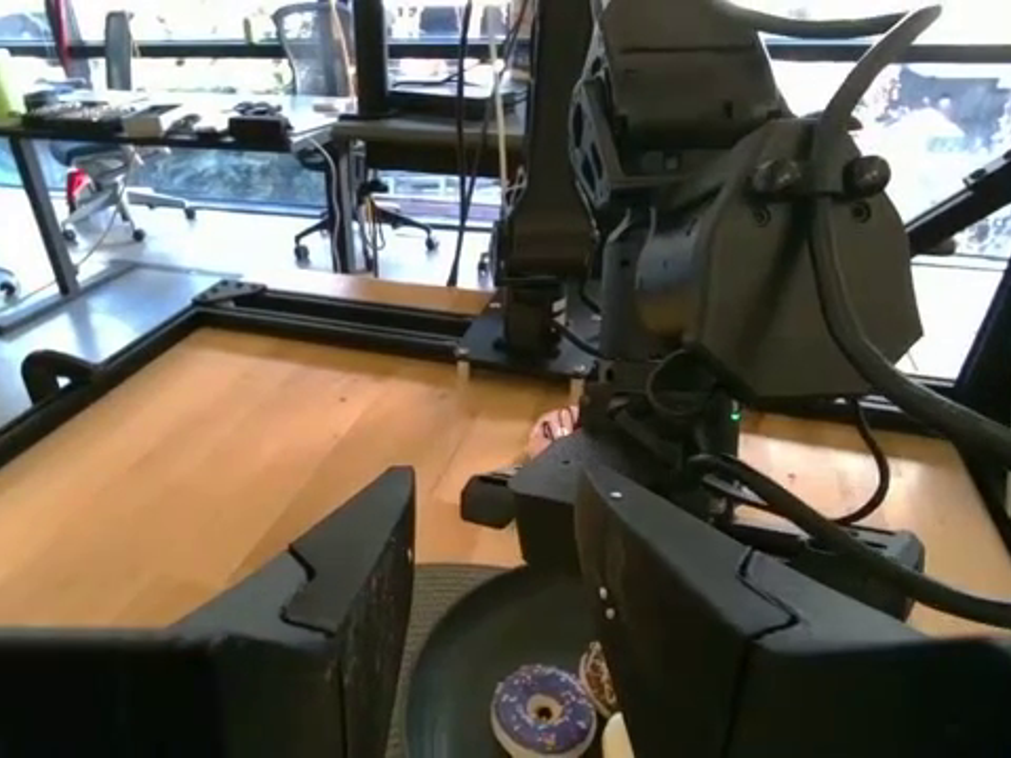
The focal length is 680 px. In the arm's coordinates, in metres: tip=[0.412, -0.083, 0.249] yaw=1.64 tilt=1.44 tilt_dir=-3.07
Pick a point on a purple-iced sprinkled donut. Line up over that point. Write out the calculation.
Purple-iced sprinkled donut: pixel (544, 719)
Spot straight below the gripper: below the image
Offset right in the image ≈ 0.045 m
Offset up in the image ≈ 0.128 m
Image right, in the arm's axes = (cos(yaw), sin(yaw)) = (cos(1.64), sin(1.64)) = (-0.069, 0.998)
Image up, in the arm's axes = (-sin(yaw), cos(yaw)) = (-0.998, -0.069)
Move = offset right · image right + offset up · image up = 0.045 · (-0.069, 0.998) + 0.128 · (-0.998, -0.069) = (-0.131, 0.036) m
Goal = tip + move = (0.412, -0.083) + (-0.131, 0.036) = (0.281, -0.047) m
Distance to move = √((-0.131)² + 0.036²) = 0.136 m
Lined up already (within 0.02 m)? 0.136 ≥ 0.02, so no
